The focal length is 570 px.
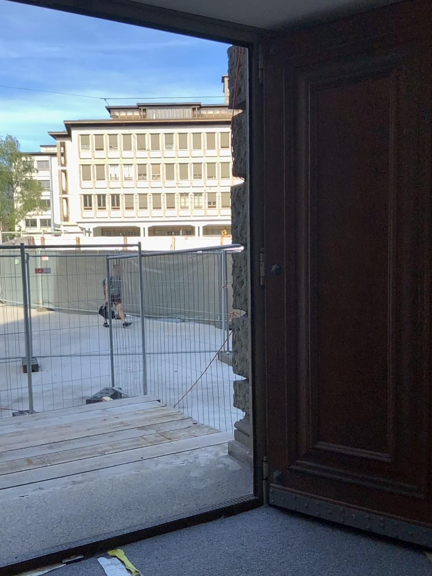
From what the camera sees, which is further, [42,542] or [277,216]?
[277,216]

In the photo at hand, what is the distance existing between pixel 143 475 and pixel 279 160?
2.36 m

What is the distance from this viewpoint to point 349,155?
3.14 m

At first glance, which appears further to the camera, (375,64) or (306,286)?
(306,286)

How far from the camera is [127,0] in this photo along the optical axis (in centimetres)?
291

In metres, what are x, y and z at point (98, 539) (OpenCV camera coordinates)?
(-0.65, 1.40, 3.13)

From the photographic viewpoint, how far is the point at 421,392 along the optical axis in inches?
117

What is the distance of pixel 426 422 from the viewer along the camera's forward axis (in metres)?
2.96

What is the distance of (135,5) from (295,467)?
8.98 ft

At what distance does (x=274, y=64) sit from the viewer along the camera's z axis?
342cm

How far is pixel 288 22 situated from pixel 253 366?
6.68 feet

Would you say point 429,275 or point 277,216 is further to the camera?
point 277,216

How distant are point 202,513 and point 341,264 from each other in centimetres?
171

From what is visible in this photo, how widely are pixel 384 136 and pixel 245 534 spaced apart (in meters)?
2.32

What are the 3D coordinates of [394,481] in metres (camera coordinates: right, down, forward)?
(0.97, 1.05, 3.08)

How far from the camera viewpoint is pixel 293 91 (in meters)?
3.33

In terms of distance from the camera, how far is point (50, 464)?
434cm

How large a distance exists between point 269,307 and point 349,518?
4.25ft

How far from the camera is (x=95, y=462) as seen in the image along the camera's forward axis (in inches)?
173

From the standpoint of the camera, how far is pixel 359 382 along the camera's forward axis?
10.4 feet

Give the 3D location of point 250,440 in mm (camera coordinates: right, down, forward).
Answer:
(222, 981, 3637)
